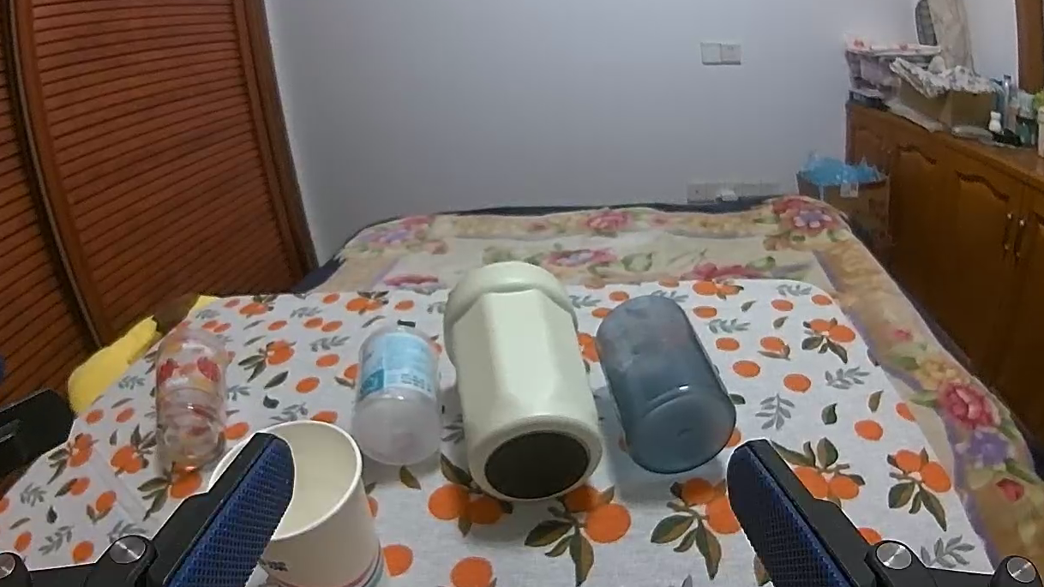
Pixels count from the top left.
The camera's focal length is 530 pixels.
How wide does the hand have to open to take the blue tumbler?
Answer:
approximately 58 millimeters
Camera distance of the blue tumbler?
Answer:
approximately 255 millimeters
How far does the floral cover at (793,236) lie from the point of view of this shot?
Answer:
approximately 1174 millimeters
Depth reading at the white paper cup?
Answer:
approximately 178 millimeters
